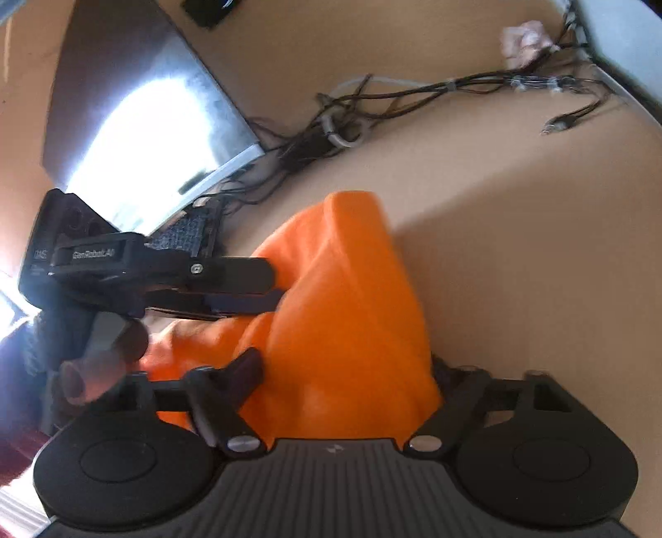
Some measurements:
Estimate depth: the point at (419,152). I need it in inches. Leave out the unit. 11.0
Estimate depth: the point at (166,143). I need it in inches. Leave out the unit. 14.8
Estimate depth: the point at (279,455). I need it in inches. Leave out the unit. 2.1
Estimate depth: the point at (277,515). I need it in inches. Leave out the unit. 1.5
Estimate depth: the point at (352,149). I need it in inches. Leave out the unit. 14.9
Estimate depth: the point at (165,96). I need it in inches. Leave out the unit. 12.0
